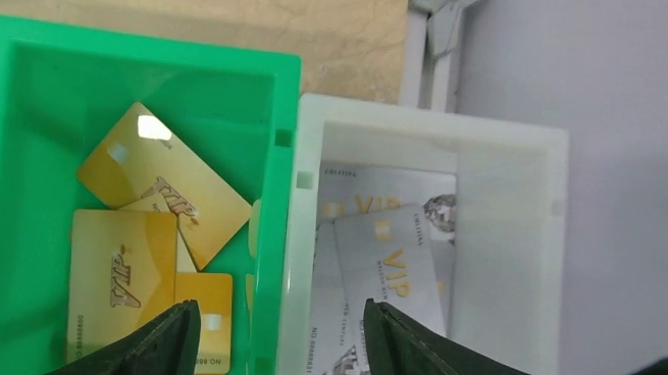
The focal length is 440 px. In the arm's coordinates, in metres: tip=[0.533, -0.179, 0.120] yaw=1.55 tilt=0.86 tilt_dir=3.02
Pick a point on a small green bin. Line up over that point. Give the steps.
Small green bin: at (68, 74)
Where the gripper would land: (274, 313)
Offset right in the picture ≈ -0.086 m
Offset up in the picture ≈ 0.101 m
Picture right, in the arm's axes = (cos(yaw), sin(yaw)) = (cos(1.55), sin(1.55)) = (0.021, 1.000)
Picture up, in the arm's axes = (-sin(yaw), cos(yaw)) = (-1.000, 0.021)
Move = offset right × picture right + offset up × picture up = -0.086 × (0.021, 1.000) + 0.101 × (-1.000, 0.021) = (-0.103, -0.084) m
Target = tip + move = (0.533, -0.179) + (-0.103, -0.084) = (0.430, -0.263) m
Length of the move = √((-0.103)² + (-0.084)²) = 0.133 m
Already lined up (within 0.02 m)? 0.133 ≥ 0.02, so no
